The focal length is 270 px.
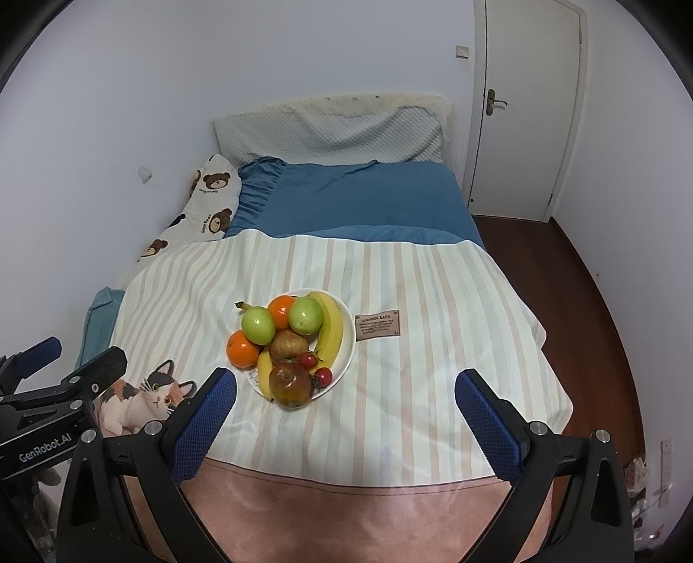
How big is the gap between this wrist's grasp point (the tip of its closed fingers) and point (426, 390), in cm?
25.0

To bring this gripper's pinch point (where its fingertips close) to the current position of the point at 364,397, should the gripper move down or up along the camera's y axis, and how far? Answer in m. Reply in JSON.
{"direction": "down", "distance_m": 0.105}

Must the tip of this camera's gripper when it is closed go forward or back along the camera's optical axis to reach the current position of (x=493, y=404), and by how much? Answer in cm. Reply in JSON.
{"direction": "back", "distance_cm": 5.0}

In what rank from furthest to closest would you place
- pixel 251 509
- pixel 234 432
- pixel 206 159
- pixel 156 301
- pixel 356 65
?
pixel 206 159
pixel 356 65
pixel 156 301
pixel 234 432
pixel 251 509

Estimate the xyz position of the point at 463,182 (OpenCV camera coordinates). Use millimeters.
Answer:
(826, -774, 1614)

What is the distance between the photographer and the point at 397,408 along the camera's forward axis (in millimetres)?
329

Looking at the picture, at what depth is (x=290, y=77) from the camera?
1.15 metres

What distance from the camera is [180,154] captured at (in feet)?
3.67

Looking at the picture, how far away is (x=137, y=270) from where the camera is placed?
34.87 inches

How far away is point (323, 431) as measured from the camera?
331 mm

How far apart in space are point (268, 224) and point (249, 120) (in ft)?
2.66

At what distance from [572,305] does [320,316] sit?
167.6 centimetres

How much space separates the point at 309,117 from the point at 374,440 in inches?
63.03

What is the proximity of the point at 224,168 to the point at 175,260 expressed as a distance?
1.03m

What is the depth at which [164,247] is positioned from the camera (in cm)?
99.8

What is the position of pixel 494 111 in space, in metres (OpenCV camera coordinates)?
(0.926, -1.125, 1.167)

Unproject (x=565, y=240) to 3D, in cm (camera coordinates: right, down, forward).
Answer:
(175.1, -42.4, 154.8)

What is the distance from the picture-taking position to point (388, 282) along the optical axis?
47.3 cm

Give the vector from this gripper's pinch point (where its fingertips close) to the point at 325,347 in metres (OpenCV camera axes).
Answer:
(-0.028, 0.042, 0.261)

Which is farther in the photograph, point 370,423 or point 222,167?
point 222,167

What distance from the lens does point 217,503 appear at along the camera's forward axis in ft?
0.85

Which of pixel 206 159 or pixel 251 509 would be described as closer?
pixel 251 509

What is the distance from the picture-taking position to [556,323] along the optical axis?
1.16 m

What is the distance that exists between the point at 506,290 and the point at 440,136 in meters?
1.32

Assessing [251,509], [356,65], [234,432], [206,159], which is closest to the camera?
[251,509]

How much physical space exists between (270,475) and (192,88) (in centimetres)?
181.8
